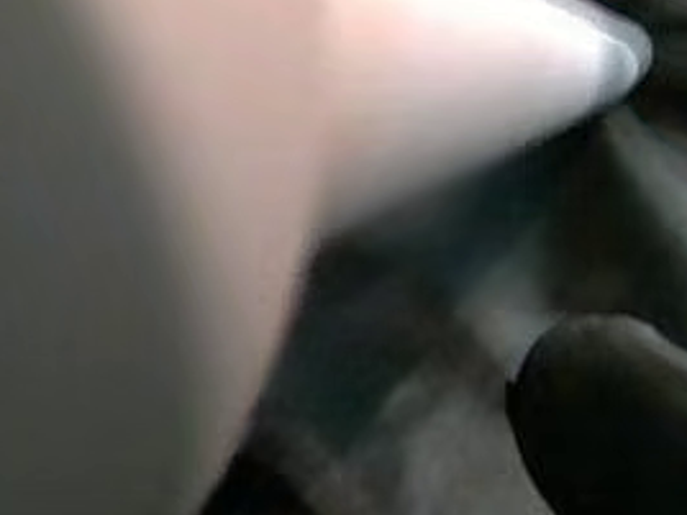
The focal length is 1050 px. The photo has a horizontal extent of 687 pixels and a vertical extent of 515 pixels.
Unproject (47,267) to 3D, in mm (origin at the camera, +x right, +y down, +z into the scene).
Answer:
(-22, 1, 76)

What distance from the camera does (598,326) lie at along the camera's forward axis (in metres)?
0.091

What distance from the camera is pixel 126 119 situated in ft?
0.253

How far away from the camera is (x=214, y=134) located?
81 millimetres

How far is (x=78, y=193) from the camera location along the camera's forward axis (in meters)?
0.076

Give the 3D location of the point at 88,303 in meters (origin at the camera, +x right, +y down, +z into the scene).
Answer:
(-0.020, 0.004, 0.078)

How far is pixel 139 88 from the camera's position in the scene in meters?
0.077

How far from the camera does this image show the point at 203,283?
0.274 feet

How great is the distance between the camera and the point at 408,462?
0.109 meters

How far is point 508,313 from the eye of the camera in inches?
5.19

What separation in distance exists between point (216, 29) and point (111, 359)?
2.7cm

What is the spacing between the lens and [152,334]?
0.083m

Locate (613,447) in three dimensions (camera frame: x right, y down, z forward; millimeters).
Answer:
(22, 16, 91)
